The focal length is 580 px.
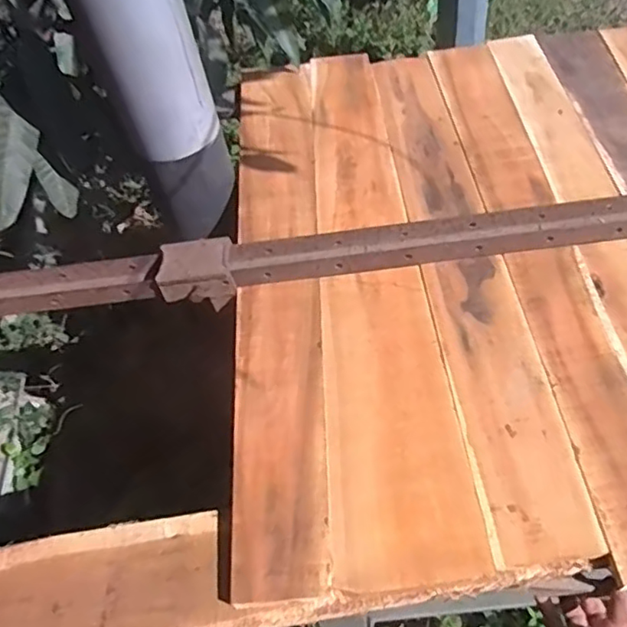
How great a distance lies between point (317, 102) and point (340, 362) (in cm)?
62.3

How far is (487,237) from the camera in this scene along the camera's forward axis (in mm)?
825

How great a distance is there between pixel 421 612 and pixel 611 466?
65.0 cm

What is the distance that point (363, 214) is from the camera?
933mm

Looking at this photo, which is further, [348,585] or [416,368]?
[416,368]

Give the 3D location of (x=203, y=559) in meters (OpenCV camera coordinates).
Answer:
(-0.118, 0.271, 0.654)

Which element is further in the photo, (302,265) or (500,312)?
(302,265)

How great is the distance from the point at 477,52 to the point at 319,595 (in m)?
1.063

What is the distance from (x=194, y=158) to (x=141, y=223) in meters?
1.493

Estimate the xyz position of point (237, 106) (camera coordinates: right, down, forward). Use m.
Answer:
(-0.148, -0.422, 1.214)

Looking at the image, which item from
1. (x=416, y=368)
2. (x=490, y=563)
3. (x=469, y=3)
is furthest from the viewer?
(x=469, y=3)

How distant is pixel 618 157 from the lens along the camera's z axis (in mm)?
927

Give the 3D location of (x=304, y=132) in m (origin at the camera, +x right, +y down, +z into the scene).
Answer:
(-0.012, -0.339, 1.096)

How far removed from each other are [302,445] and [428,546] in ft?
0.601

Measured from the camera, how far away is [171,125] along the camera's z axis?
0.892 m

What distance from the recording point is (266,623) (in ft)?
1.987

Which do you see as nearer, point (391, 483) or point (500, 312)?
point (391, 483)

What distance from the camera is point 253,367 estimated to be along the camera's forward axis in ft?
2.544

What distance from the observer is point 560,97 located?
1.044m

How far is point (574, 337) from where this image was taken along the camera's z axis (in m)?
0.719

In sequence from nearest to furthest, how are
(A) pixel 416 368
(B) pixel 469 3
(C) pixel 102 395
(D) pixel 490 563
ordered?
(D) pixel 490 563
(A) pixel 416 368
(C) pixel 102 395
(B) pixel 469 3

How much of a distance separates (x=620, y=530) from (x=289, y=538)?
1.153 feet

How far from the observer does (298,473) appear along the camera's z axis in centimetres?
67.1
